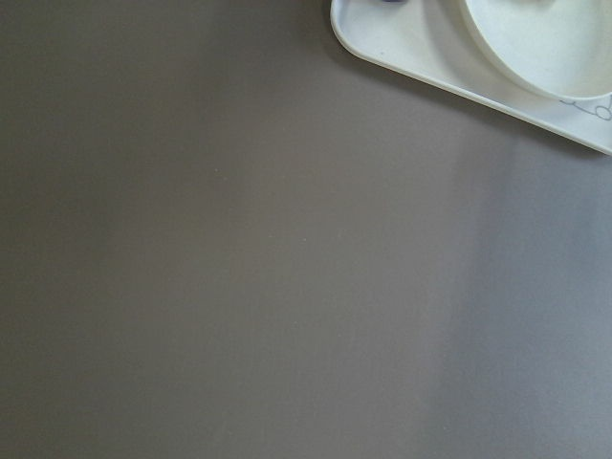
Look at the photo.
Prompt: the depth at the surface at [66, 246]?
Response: 28.9 cm.

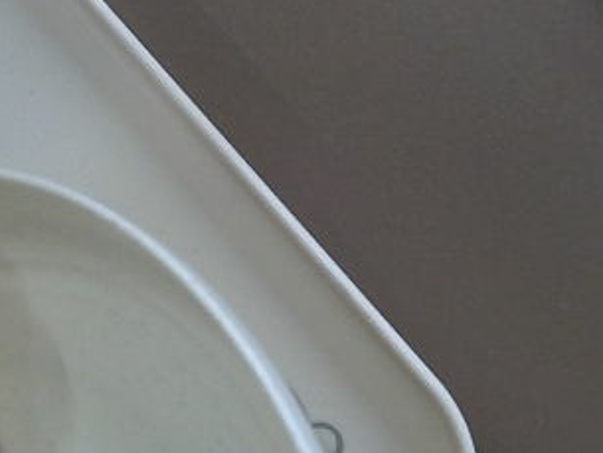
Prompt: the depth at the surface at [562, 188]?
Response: 21.9 cm.

